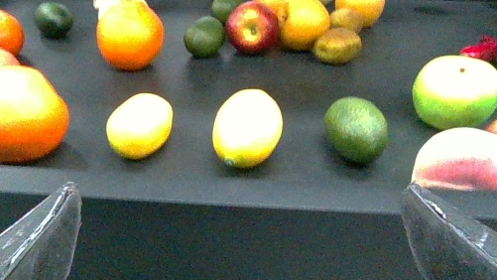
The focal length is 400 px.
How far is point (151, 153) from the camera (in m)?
0.41
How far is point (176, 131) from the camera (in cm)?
45.1
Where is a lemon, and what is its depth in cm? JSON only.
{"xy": [247, 127], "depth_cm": 36.9}
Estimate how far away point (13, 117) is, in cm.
35.8
